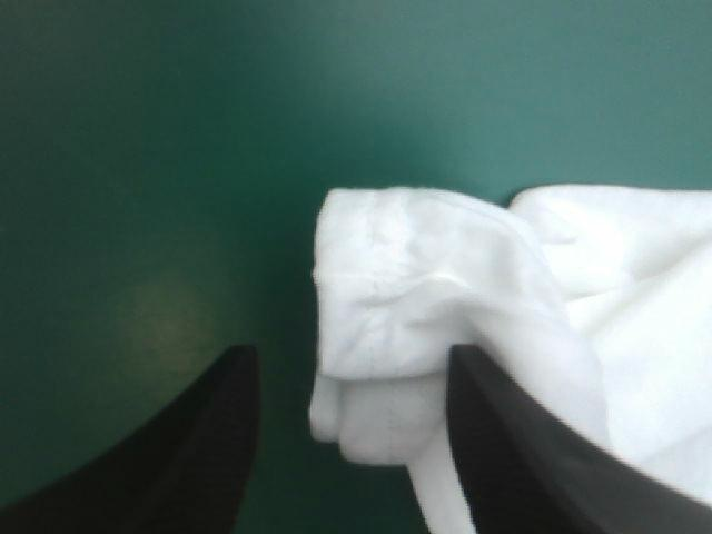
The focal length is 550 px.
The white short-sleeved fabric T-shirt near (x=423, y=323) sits 4.9 inches from the camera.
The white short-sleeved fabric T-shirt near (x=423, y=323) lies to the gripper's right.
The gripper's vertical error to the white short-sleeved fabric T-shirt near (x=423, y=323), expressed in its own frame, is 0.4 inches up.
